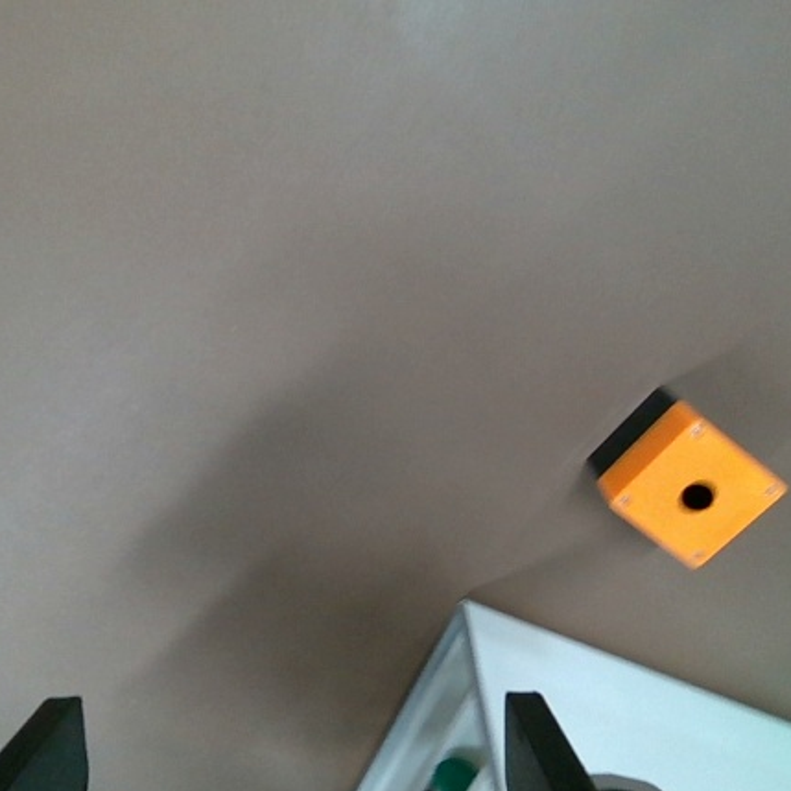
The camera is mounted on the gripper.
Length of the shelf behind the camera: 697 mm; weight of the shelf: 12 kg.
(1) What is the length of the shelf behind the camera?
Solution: The shelf behind the camera is 697 mm long.
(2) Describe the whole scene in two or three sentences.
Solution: A plain grey-brown surface fills most of the view, with soft shadows across it. An orange and black box with a round hole lies at the right, and part of a white, open-sided container with something green inside is at the bottom right. Two dark gripper fingers poke in along the bottom edge.
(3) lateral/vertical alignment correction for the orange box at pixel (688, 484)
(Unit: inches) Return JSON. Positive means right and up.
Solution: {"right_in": 9, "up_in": 0}
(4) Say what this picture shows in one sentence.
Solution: It shows a gripper's view of a grey-brown surface with an orange and black box and part of a white container on it.
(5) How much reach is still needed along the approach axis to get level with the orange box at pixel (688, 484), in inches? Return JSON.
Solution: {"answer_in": 11}
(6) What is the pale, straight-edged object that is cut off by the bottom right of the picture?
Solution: A white box or container
